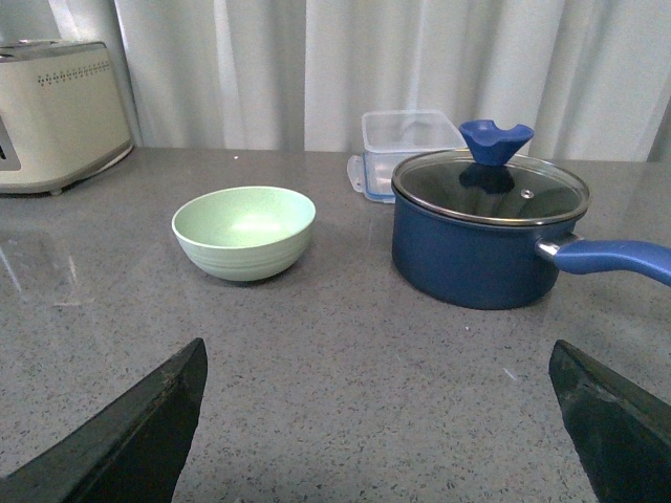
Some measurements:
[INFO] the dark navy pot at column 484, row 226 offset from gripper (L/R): right: 0.102 m
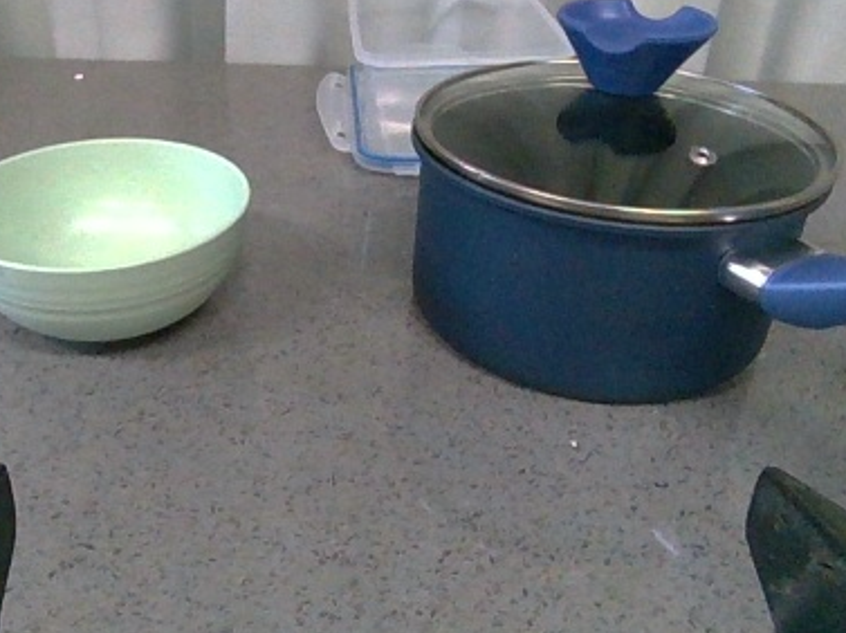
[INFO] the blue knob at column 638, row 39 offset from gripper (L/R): right: 0.124 m
